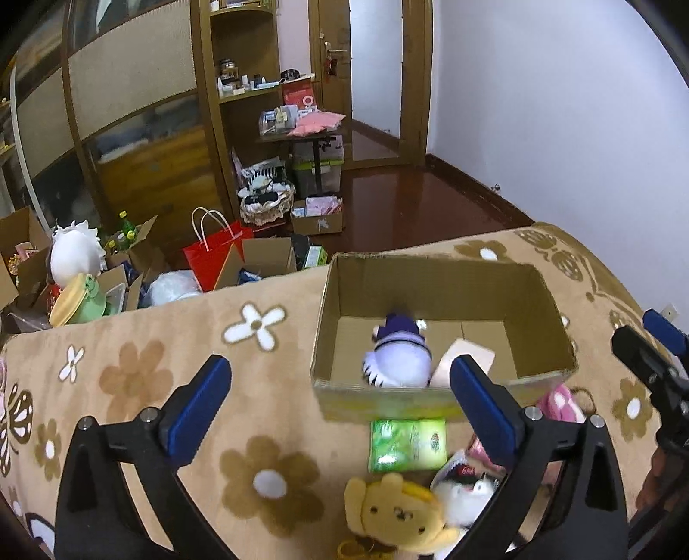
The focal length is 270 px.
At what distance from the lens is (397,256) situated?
0.873ft

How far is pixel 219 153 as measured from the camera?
3.147 feet

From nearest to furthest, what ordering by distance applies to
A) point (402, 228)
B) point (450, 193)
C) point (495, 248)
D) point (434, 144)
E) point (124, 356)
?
point (124, 356) → point (495, 248) → point (402, 228) → point (450, 193) → point (434, 144)

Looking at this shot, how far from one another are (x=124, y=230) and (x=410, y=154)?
1.99m

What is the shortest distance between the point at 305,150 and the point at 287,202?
1.233ft

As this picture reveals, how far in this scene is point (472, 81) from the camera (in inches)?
47.49

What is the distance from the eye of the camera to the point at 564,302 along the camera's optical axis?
32.7 cm

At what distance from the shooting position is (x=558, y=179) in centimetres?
95.0

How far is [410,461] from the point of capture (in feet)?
0.64

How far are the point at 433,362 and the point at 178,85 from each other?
4.065 ft

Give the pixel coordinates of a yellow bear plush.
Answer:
(398, 515)

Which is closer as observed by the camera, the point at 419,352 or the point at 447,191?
the point at 419,352

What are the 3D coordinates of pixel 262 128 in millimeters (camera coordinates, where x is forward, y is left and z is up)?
(1022, 358, 692)

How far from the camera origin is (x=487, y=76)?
107.6cm

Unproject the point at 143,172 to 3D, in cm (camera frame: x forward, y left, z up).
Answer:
(93.6, 95.1, 52.3)

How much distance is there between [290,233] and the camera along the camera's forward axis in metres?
1.19

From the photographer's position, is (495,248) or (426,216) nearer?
(495,248)

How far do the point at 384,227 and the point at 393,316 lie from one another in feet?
3.57
